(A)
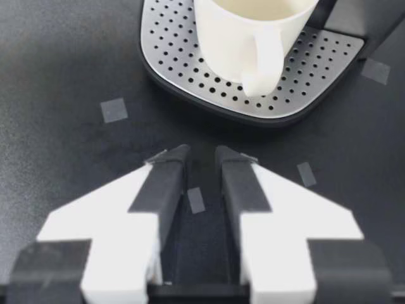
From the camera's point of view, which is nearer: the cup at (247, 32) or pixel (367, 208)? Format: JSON {"result": "cup at (247, 32)"}
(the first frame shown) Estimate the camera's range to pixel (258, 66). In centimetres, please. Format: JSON {"result_cm": 23}
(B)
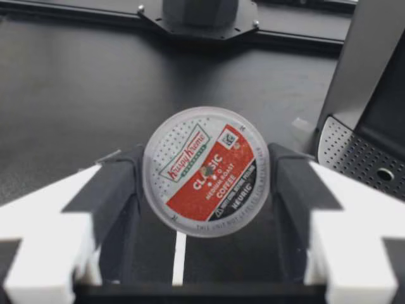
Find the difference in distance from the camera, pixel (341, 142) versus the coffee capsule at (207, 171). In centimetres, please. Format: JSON {"result_cm": 35}
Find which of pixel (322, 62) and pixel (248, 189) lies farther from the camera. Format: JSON {"result": "pixel (322, 62)"}
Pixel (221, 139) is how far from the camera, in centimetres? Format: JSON {"result_cm": 12}
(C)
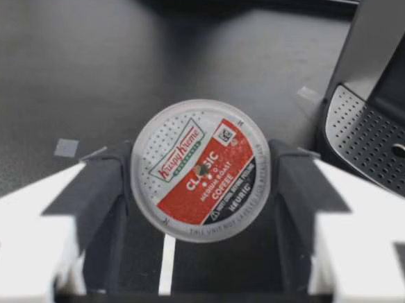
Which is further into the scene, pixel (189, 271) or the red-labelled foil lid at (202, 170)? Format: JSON {"result": "pixel (189, 271)"}
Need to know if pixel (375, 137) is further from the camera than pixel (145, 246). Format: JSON {"result": true}
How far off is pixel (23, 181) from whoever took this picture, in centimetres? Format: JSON {"result_cm": 39}
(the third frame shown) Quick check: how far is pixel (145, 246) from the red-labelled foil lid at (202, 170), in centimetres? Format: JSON {"result_cm": 26}
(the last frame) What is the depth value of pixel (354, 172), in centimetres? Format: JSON {"result_cm": 41}
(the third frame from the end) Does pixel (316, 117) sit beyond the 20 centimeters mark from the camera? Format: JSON {"result": true}
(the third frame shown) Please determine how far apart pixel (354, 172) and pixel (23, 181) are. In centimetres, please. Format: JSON {"result_cm": 30}
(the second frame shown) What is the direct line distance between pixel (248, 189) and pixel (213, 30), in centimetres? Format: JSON {"result_cm": 55}
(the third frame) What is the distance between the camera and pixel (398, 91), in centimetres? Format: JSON {"result_cm": 46}
